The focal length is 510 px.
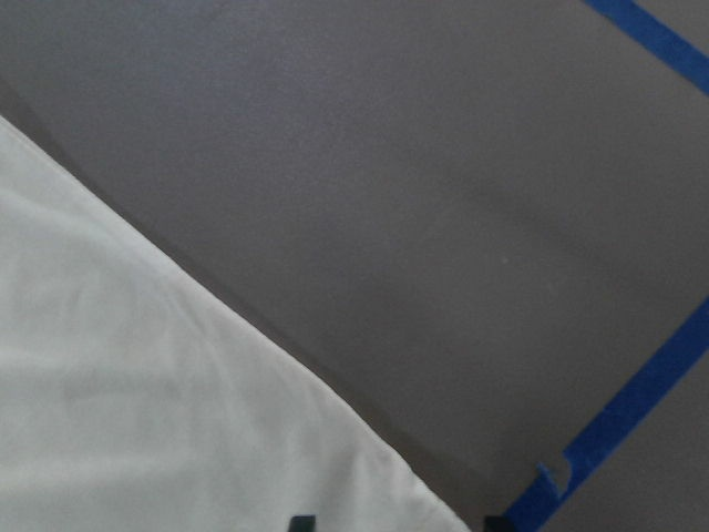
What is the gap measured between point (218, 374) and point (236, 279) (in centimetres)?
3.2

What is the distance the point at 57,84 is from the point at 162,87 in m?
0.044

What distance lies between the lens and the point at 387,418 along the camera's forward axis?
0.165m

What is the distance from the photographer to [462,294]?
16.7 centimetres

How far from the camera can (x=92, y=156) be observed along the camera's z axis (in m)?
0.192

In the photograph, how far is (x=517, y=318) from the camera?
163 millimetres

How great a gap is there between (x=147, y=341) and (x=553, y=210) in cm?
14.4

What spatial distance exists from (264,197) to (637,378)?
13.4cm

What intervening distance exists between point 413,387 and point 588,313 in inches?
2.35

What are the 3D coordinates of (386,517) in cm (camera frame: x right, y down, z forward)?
(0.9, 7.8, 15.8)

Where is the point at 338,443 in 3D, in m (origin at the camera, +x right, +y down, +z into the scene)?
(-0.006, 0.058, 0.165)

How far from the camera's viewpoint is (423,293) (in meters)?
0.169

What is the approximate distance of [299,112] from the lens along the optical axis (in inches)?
7.20

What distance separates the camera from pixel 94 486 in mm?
174

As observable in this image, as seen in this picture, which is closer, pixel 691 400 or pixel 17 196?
pixel 691 400

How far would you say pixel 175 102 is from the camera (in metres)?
0.190

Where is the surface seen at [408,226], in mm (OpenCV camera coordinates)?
(18, -13, 172)

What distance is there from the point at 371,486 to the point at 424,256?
75 millimetres

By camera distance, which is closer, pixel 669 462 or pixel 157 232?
pixel 669 462

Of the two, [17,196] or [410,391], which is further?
[17,196]

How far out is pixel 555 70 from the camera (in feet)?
0.565
